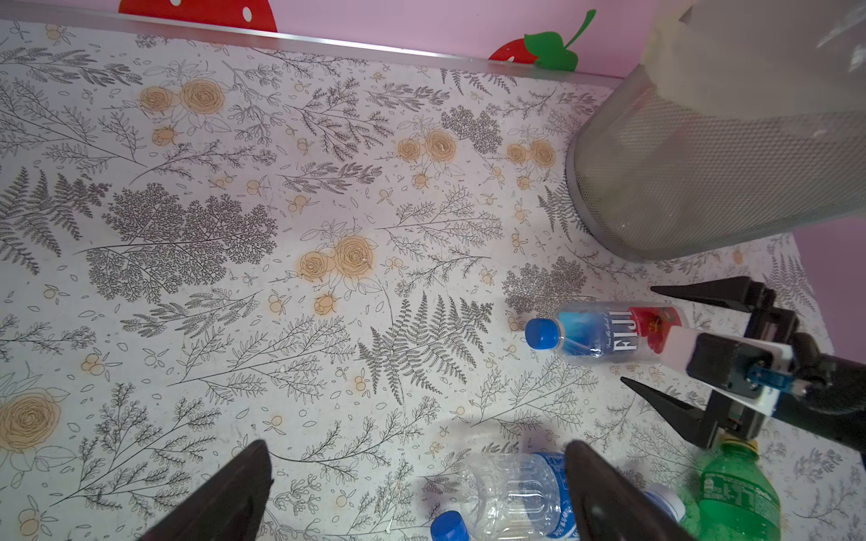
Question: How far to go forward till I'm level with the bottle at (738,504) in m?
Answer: 0.124 m

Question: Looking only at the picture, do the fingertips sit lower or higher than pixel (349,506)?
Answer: higher

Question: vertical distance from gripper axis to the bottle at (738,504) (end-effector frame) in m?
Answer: down 0.254 m

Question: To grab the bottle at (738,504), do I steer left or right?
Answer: right

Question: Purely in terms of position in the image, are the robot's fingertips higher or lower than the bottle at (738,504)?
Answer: higher

